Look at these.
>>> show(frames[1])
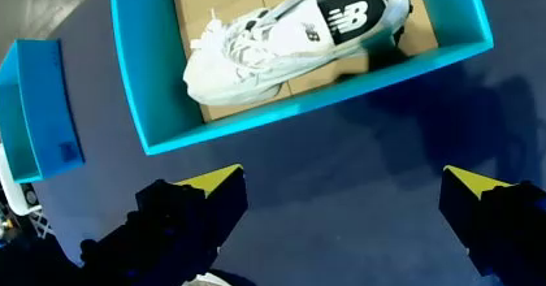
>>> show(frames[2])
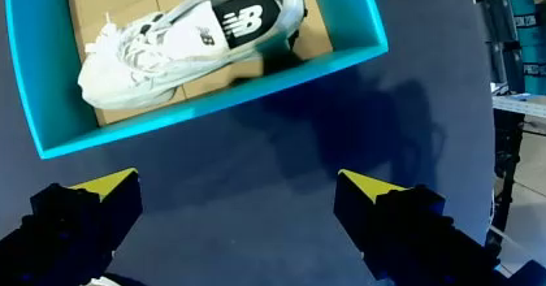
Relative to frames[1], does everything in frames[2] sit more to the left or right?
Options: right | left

left

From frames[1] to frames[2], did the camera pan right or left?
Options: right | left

right

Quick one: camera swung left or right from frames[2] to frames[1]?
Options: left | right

left

